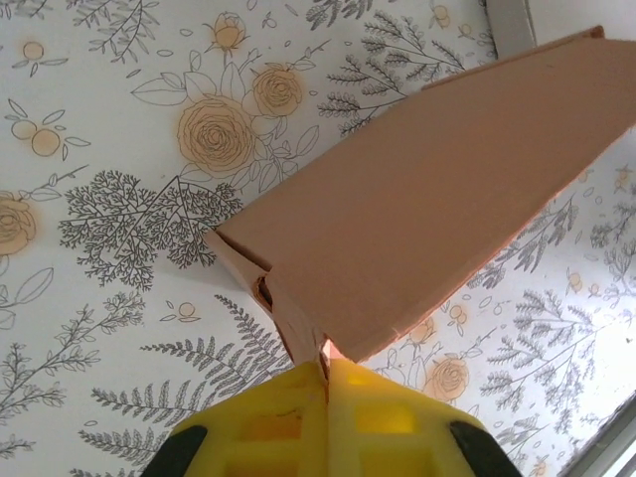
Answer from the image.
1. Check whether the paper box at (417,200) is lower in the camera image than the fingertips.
no
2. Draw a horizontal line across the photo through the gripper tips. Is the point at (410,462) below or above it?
below
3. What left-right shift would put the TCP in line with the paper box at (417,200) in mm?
right by 25
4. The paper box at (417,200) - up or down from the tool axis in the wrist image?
up
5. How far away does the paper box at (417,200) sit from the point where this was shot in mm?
110
